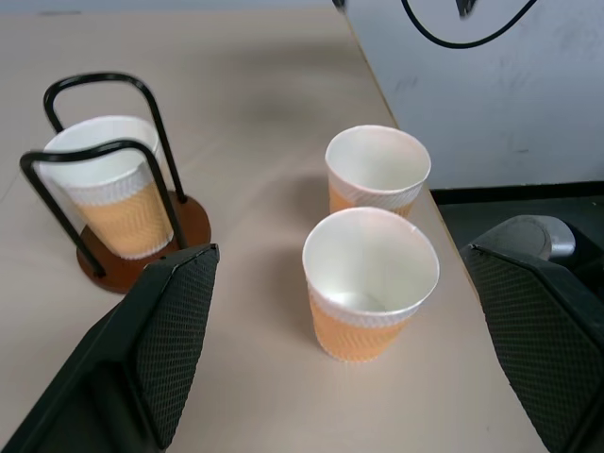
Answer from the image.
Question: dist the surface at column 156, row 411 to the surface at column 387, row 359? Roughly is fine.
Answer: About 8 in.

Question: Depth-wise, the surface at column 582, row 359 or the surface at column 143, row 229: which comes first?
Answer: The surface at column 582, row 359.

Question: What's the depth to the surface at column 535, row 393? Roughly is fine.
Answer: About 3 in.

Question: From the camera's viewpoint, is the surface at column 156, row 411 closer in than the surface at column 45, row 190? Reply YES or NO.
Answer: YES.

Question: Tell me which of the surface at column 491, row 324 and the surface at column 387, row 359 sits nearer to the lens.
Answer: The surface at column 491, row 324.

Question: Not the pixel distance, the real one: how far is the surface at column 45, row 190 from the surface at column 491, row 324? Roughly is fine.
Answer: About 9 in.

